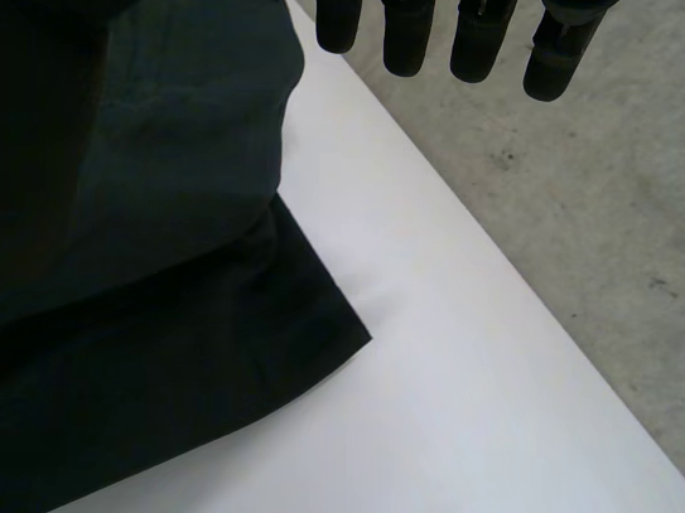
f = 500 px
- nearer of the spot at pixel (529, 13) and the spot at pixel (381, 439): the spot at pixel (381, 439)
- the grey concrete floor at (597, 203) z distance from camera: 21.5 in
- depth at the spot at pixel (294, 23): 24.6 in
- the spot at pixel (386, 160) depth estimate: 21.0 in
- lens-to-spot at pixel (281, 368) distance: 10.0 in
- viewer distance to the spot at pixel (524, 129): 22.4 in
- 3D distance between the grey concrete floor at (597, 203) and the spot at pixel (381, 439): 15.9 in
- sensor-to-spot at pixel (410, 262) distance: 16.7 in
